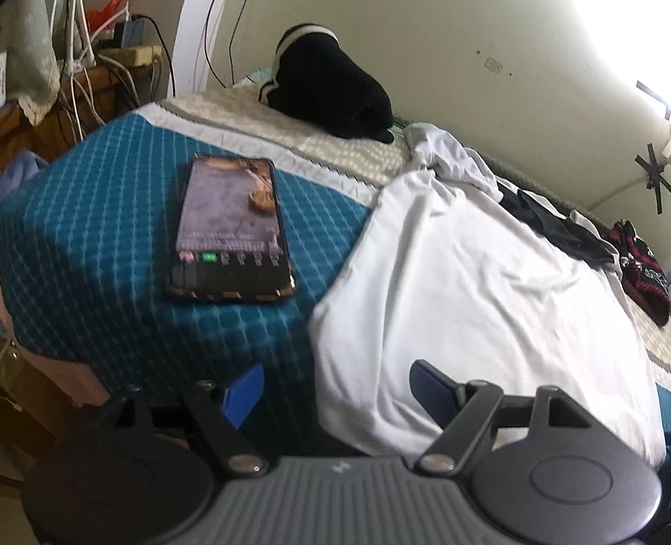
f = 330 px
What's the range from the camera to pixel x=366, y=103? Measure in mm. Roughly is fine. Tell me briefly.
Somewhere near 385 millimetres.
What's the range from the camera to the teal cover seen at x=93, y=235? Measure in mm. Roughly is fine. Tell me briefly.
Around 188 millimetres.
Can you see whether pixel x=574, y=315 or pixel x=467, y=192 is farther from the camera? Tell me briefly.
I'd go with pixel x=467, y=192.
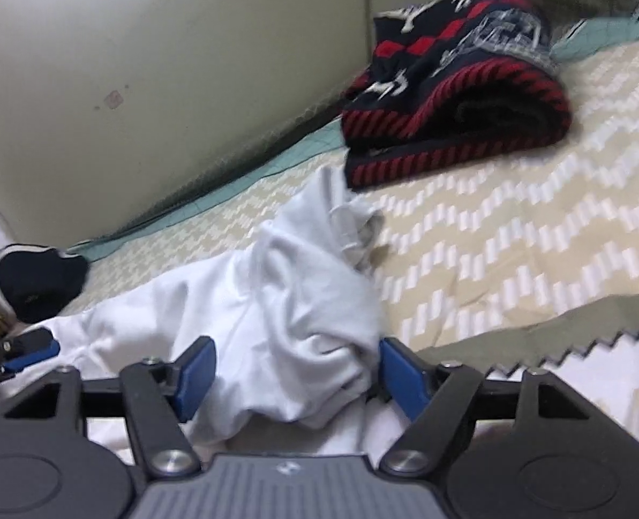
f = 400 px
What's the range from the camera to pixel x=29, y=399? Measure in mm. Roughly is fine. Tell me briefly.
Somewhere near 64 millimetres.
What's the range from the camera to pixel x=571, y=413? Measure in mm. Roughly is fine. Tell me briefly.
Around 68 millimetres.
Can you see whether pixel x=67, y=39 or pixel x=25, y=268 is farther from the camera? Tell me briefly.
I'd go with pixel x=25, y=268.
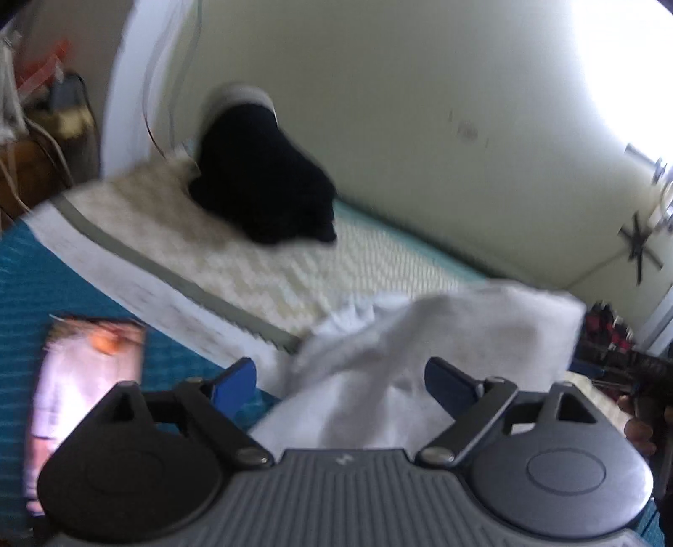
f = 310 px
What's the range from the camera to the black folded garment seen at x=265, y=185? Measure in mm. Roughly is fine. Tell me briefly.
Somewhere near 279 millimetres.
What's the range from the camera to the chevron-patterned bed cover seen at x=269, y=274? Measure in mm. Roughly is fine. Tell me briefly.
Around 277 millimetres.
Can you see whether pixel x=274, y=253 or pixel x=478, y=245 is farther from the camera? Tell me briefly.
I'd go with pixel x=478, y=245.
